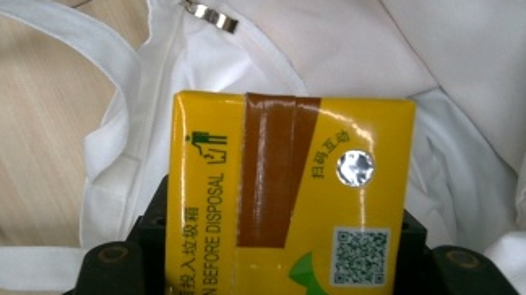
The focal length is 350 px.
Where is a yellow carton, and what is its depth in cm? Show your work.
Location: (289, 175)
Endpoints: (167, 226), (397, 235)
Apparent size = √((397 − 167)² + (235 − 226)²) = 230 px
True size ≈ 4.5 cm
Distance = focal length × true size / apparent size = 350 × 4.5 / 230 = 6.8 cm
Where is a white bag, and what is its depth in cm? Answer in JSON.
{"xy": [457, 41], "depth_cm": 17.1}
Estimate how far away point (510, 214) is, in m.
0.187
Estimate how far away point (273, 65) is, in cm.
19.2
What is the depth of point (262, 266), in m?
0.070
